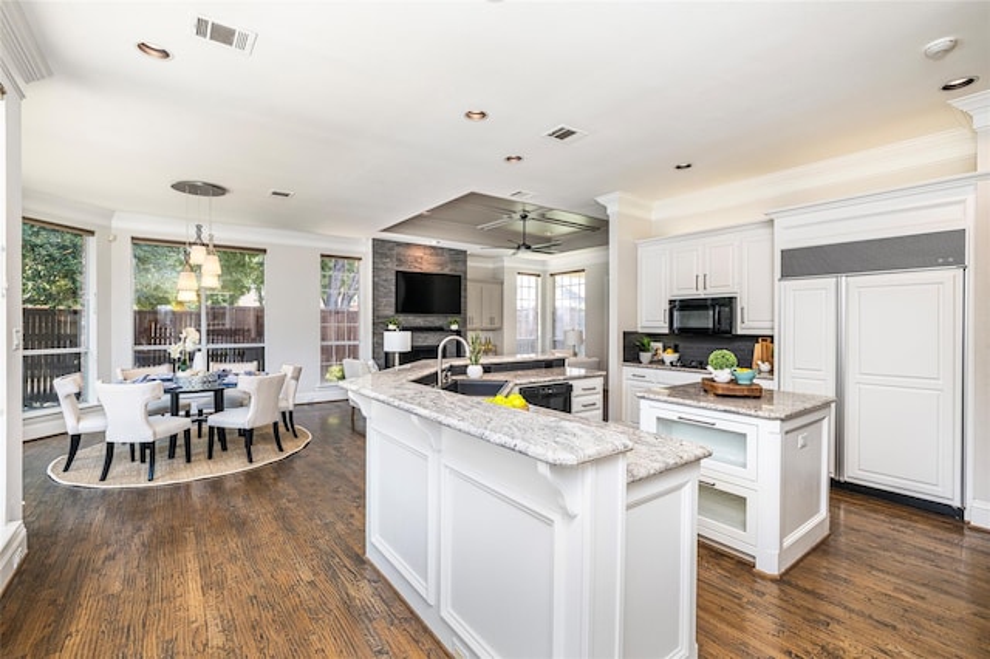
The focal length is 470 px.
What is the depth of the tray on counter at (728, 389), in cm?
288.9
